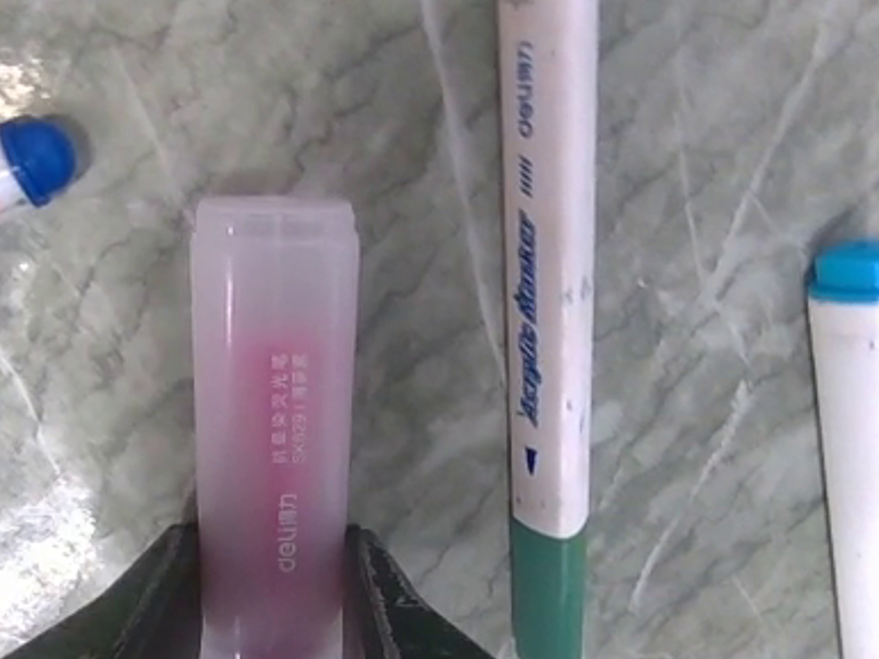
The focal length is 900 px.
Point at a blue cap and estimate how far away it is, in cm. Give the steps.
Position in the image: (39, 160)
Endpoints: (23, 120), (60, 193)
Apparent span = √((60 - 23)² + (193 - 120)²) = 82 px
Physical span ≈ 1.0 cm
Distance = focal length × physical span / apparent span = 900 × 1.0 / 82 = 11.0 cm
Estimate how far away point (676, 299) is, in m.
0.144
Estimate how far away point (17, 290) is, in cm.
13.2
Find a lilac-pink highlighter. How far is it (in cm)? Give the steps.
Position in the image: (272, 436)
Endpoints: (199, 525), (345, 525)
Apparent span = 345 - 199 = 146 px
Physical span ≈ 2.3 cm
Distance = focal length × physical span / apparent span = 900 × 2.3 / 146 = 14.2 cm
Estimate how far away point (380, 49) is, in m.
0.124
